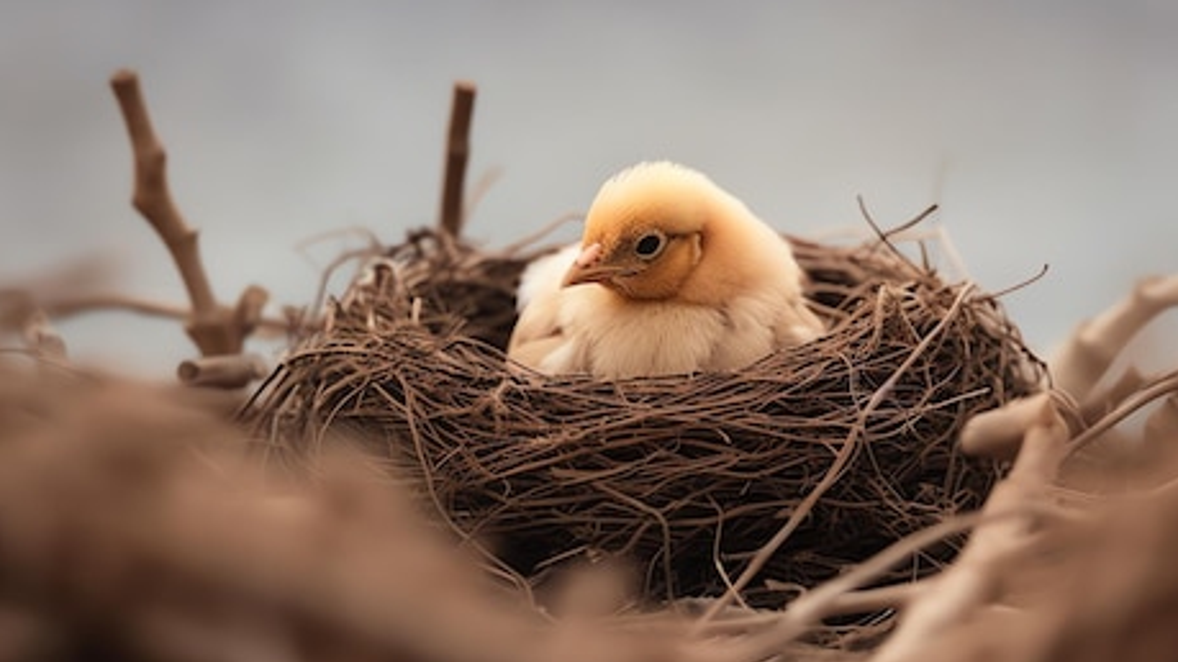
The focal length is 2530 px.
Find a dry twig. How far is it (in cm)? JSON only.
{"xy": [180, 234], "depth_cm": 63.3}
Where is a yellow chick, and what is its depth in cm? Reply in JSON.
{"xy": [663, 286], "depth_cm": 62.1}
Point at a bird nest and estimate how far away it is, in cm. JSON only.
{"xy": [668, 440], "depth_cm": 55.9}
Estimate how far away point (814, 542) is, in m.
0.553
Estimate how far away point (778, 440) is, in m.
0.556
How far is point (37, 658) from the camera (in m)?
0.326
